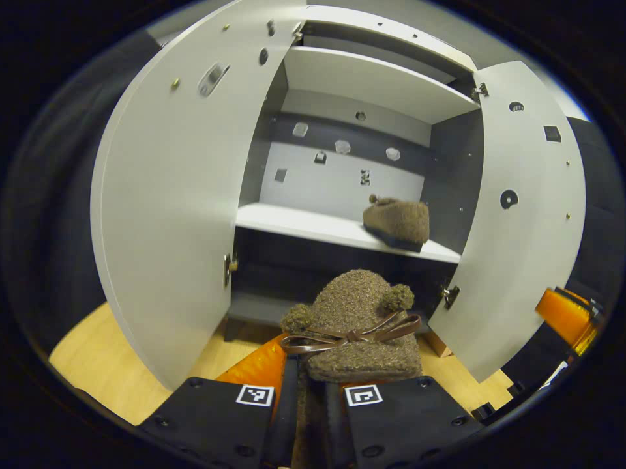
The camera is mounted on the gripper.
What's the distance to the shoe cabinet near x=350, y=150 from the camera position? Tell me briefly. Roughly 0.586 m.
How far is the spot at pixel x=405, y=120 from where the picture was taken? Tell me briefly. It's about 0.544 m away.
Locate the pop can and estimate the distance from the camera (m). I can't tell, because I don't see any pop can.
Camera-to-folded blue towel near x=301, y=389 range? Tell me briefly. There isn't a folded blue towel in this view.
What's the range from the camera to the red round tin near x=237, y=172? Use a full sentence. I'd need a view that shows the red round tin, and this one doesn't.
